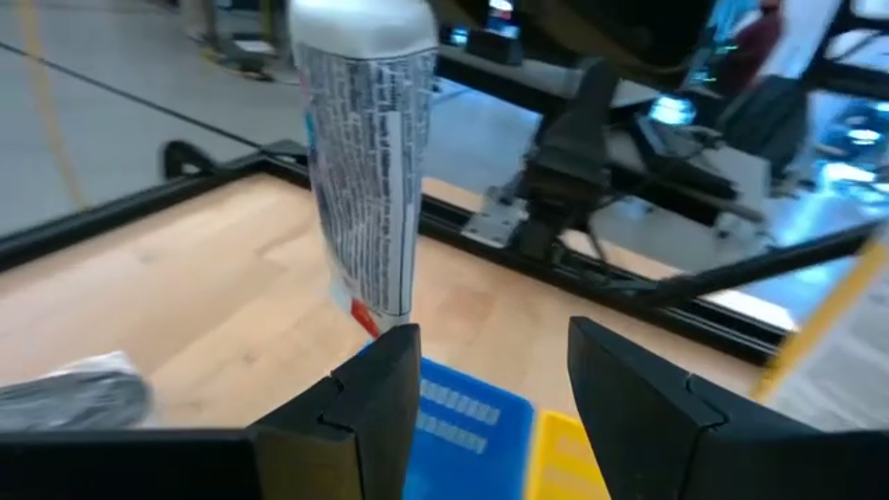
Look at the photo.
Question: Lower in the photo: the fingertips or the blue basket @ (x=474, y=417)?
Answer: the blue basket @ (x=474, y=417)

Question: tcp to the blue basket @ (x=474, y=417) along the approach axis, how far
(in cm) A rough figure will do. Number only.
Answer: 14

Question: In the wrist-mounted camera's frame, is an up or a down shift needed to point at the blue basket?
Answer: down

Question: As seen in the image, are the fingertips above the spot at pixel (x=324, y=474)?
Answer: yes

